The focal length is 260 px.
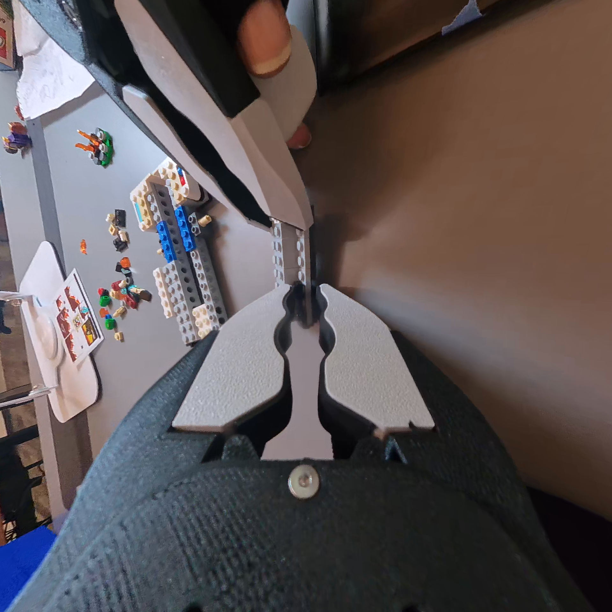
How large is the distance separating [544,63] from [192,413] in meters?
0.176

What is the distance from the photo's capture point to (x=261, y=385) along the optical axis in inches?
2.90

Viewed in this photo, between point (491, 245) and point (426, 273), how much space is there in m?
0.028

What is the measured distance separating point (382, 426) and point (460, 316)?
8.5 cm

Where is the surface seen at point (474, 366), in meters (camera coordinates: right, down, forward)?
(0.080, 0.029, 0.122)

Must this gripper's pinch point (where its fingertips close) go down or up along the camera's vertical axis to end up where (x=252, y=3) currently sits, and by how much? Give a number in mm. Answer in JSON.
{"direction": "up", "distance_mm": 76}

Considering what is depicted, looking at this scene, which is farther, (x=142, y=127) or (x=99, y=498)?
(x=142, y=127)

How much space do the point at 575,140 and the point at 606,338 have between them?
0.077 m

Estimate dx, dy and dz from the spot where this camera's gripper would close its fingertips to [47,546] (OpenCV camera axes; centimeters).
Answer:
(-42.4, 40.4, 27.8)

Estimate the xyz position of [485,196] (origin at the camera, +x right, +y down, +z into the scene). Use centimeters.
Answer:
(7.9, -4.9, 11.3)

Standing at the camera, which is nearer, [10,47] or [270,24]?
[270,24]

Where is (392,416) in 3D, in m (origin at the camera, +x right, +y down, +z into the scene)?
(0.022, 0.028, 0.066)

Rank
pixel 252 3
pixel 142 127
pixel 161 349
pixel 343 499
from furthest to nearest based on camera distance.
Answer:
pixel 161 349 → pixel 142 127 → pixel 252 3 → pixel 343 499

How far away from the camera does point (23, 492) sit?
47.04 inches

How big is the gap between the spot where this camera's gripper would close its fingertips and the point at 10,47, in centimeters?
52.1

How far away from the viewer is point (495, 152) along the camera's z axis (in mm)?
110

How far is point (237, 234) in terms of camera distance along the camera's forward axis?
0.185m

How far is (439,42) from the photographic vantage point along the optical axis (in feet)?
0.379

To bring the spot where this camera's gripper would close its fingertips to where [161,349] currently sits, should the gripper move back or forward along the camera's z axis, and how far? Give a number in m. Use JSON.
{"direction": "forward", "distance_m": 0.100}

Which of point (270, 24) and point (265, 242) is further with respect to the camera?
point (265, 242)

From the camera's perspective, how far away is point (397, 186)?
0.130 metres

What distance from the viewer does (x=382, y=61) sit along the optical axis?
0.395ft

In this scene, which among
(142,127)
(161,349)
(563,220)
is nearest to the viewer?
(563,220)

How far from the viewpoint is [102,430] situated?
321 millimetres

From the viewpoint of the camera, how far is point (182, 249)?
0.677 ft

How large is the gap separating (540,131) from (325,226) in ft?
0.323

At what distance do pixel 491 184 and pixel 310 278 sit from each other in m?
0.092
